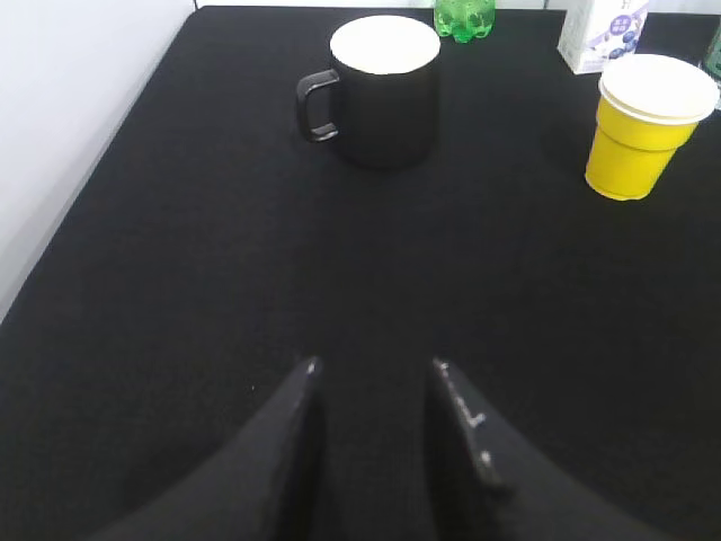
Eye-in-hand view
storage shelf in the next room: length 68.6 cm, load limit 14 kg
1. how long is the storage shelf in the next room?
The storage shelf is 68.6 cm long.
2. Quick one: depth of the spot at (608, 386), in cm?
30.9 cm.
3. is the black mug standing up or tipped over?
standing upright
4. What depth does the camera see the black mug near (380, 89) at, in cm?
Its depth is about 39.0 cm.
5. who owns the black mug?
can't tell from the photo
6. Which is further off, the spot at (109, 287) or the spot at (559, 149)?
Probably the spot at (559, 149).
7. distance from camera to the spot at (125, 420), in cm?
It's about 30.1 cm away.
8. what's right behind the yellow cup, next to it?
a white carton with purple print
